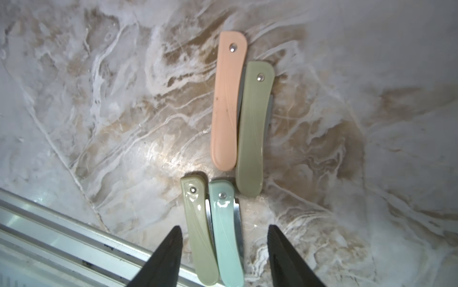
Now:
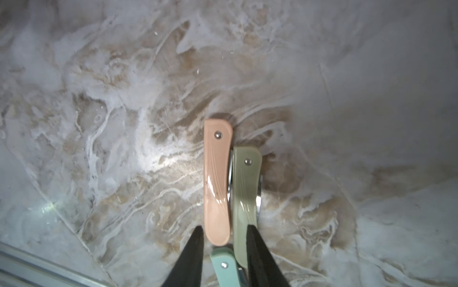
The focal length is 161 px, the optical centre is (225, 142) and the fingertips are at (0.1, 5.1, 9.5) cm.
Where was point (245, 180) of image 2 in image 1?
[255, 98]
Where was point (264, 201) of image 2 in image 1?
[273, 127]
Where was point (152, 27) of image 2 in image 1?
out of view
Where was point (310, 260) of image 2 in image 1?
[316, 194]
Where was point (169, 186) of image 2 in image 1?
[176, 112]
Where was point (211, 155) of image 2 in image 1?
[224, 70]
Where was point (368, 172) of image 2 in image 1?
[377, 94]
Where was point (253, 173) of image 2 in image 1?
[265, 91]
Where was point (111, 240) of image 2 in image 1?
[107, 175]
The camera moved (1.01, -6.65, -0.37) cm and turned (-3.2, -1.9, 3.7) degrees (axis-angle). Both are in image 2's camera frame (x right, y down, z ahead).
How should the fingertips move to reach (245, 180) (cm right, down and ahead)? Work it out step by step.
In image 1: (255, 98)
Lens distortion: small
Corrected for the turn = (255, 98) rotated by (3.2, 1.9, -3.7) degrees = (258, 86)
Shift in y = 86 - 180 = -94 px
Pixels from centre = 86 - 142 = -56 px
Depth = (focal length × move down - pixels from centre × move ahead) / shift = (161 × (-6.65) - (-56) × (-0.37)) / (-94) = (-1070.65 - 20.72) / (-94) = -1091.37 / (-94) = 11.6 cm
Right of the camera ≈ 1.4 cm
Down from the camera ≈ 2.5 cm
Offset = (right, down, depth) - fingertips = (1.4, 2.5, 11.6) - (0.1, 5.1, 9.5) = (1.3, -2.6, 2.1) cm
Would the fingertips close on that exact spot? no
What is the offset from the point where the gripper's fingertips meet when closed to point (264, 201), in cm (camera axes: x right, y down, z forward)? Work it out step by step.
In image 1: (273, 127)
Lens distortion: small
Corrected for the turn = (273, 127) rotated by (3.2, 1.9, -3.7) degrees = (278, 114)
Shift in y = 114 - 201 = -87 px
Pixels from centre = 114 - 142 = -28 px
Depth = (focal length × move down - pixels from centre × move ahead) / shift = (161 × (-6.65) - (-28) × (-0.37)) / (-87) = (-1070.65 - 10.36) / (-87) = -1081.01 / (-87) = 12.4 cm
Right of the camera ≈ 3.0 cm
Down from the camera ≈ 4.2 cm
Offset = (right, down, depth) - fingertips = (3.0, 4.2, 12.4) - (0.1, 5.1, 9.5) = (2.9, -0.9, 2.9) cm
Would the fingertips close on that exact spot? no
